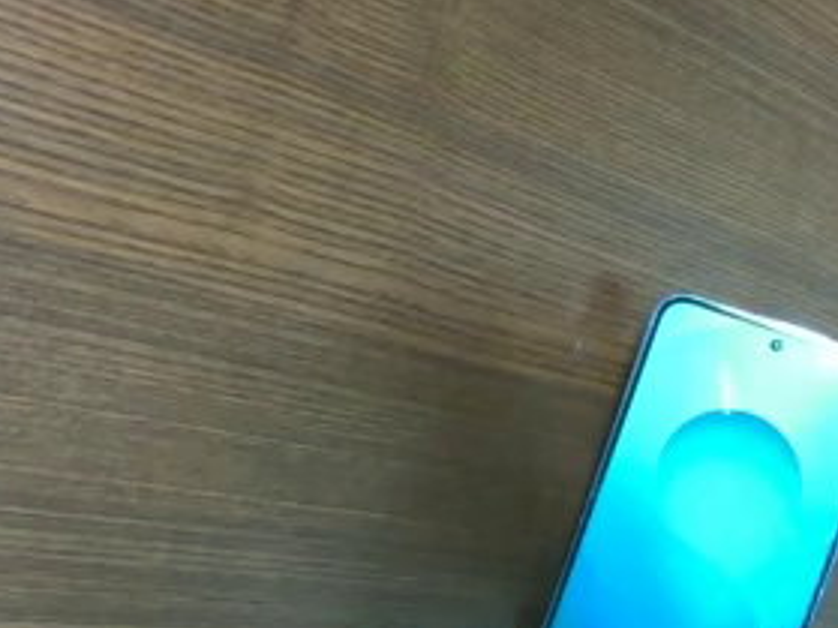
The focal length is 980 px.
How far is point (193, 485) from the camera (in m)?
0.230
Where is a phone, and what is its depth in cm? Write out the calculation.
Position in the image: (743, 443)
Edges: (585, 523), (813, 608)
Size in pixels = √((813 − 585)² + (608 − 523)²) = 243 px
True size ≈ 7.2 cm
Distance = focal length × true size / size in pixels = 980 × 7.2 / 243 = 29.0 cm
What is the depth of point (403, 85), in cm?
24.2
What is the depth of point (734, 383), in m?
0.279
